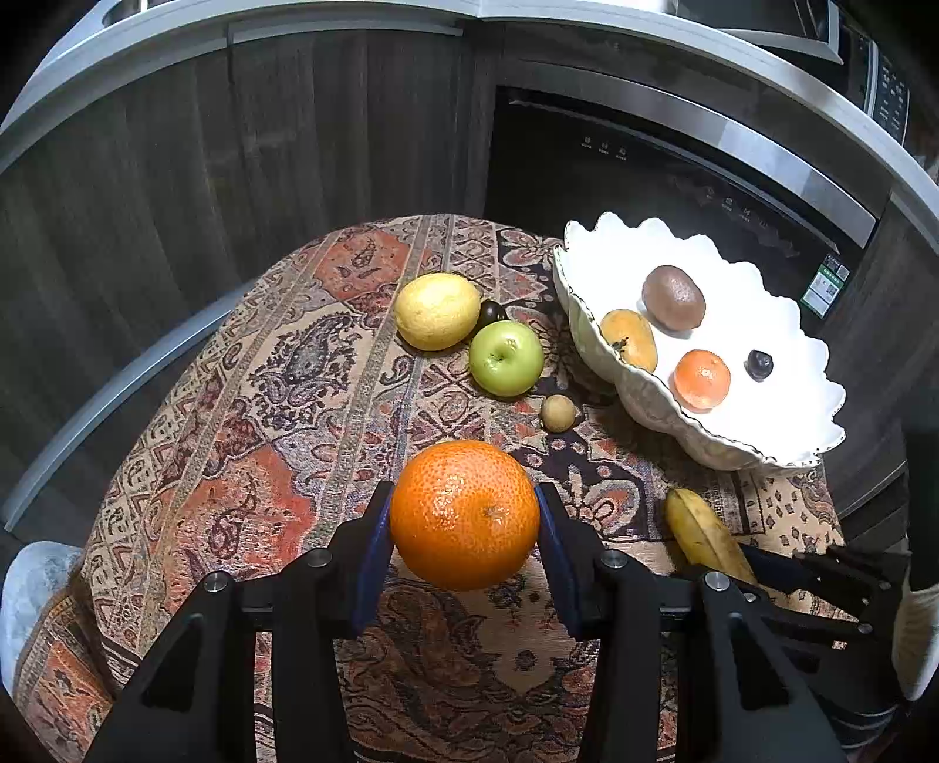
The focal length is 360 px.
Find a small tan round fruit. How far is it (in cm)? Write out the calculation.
Location: (558, 412)
Edges: (559, 394), (559, 432)
Size in pixels = 432 - 394 = 38 px
True size ≈ 2.4 cm
Depth = focal length * true size / size in pixels = 360 * 2.4 / 38 = 22.7 cm
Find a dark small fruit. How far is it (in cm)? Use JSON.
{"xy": [490, 311], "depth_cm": 26.2}
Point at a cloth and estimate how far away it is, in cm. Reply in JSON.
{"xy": [235, 470], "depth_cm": 18.7}
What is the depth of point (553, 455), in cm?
21.4
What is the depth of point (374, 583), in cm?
8.0
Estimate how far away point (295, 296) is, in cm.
29.5
